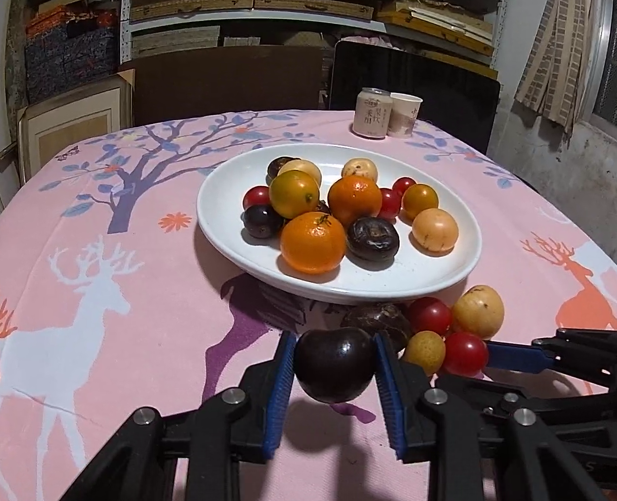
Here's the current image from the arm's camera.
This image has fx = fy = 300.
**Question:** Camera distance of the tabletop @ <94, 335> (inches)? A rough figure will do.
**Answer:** About 6 in from the camera.

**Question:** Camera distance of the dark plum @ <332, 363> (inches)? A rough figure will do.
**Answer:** About 4 in from the camera.

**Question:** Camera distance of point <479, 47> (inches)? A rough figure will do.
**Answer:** About 45 in from the camera.

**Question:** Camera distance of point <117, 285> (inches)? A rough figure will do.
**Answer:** About 8 in from the camera.

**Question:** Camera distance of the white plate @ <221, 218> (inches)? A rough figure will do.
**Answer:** About 10 in from the camera.

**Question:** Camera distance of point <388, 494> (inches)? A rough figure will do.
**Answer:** About 4 in from the camera.

